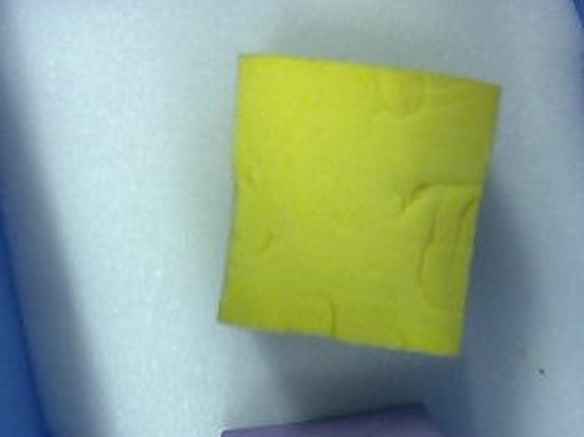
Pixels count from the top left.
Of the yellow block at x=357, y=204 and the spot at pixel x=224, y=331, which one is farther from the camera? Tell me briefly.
Farther: the spot at pixel x=224, y=331
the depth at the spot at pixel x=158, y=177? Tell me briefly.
288 mm, roughly.
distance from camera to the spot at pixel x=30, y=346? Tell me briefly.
289 mm or so.
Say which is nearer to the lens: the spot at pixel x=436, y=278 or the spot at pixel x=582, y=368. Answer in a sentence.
Pretty sure it's the spot at pixel x=436, y=278.
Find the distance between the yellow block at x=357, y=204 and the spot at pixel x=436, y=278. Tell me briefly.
Best guess: 25 mm.
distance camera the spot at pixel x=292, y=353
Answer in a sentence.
I'd estimate 289 mm.
